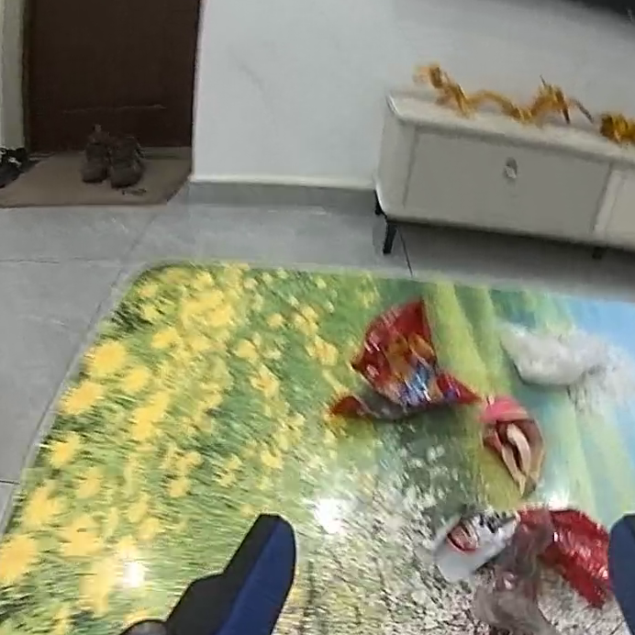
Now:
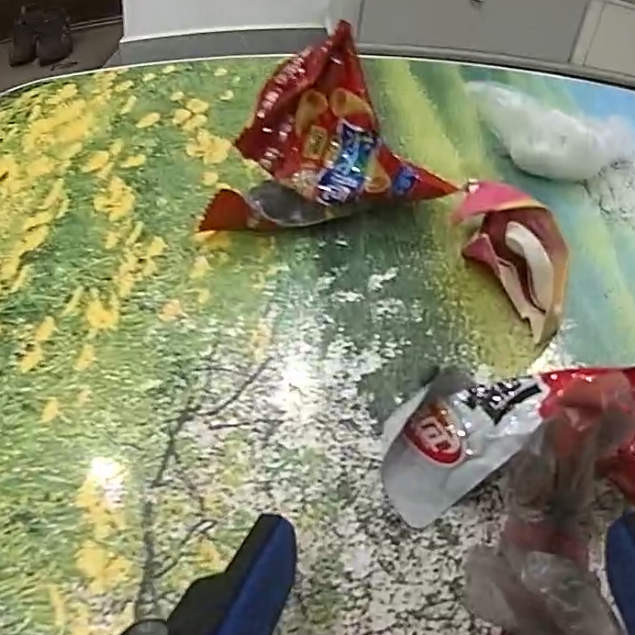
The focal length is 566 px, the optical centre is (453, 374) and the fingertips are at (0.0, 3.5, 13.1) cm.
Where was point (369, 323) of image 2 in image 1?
[428, 479]
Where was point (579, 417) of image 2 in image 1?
[528, 528]
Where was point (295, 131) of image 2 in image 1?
[387, 359]
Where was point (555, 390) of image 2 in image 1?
[523, 517]
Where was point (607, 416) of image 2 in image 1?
[541, 528]
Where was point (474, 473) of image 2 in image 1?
[481, 558]
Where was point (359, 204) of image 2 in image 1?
[423, 407]
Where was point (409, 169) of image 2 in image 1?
[453, 386]
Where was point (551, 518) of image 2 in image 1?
[518, 579]
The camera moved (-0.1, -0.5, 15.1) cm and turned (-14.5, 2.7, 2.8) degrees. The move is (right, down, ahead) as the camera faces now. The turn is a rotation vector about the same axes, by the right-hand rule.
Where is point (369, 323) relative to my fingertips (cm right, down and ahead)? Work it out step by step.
Match in image 1: (428, 479)
Lens distortion: too large to triangulate
Depth ~ 18.5 cm
Right of the camera = (x - centre x) * depth / focal length = (369 - 453) * 18.5 / 566 = -2.7 cm
Down from the camera = (y - centre y) * depth / focal length = (323 - 374) * 18.5 / 566 = -1.7 cm
From the fingertips = (right, down, depth) - fingertips = (-2.7, -1.7, 18.5) - (0.0, 3.5, 13.1) = (-2.7, -5.2, 5.4) cm
If I closed now, would that point be between the fingertips? no
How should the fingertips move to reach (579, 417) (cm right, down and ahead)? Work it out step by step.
Match in image 1: (528, 528)
Lens distortion: too large to triangulate
Depth ~ 11.8 cm
Right of the camera = (x - centre x) * depth / focal length = (579 - 453) * 11.8 / 566 = 2.6 cm
Down from the camera = (y - centre y) * depth / focal length = (417 - 374) * 11.8 / 566 = 0.9 cm
From the fingertips = (right, down, depth) - fingertips = (2.6, 0.9, 11.8) - (0.0, 3.5, 13.1) = (2.6, -2.6, -1.3) cm
If I closed now, would that point be between the fingertips? no
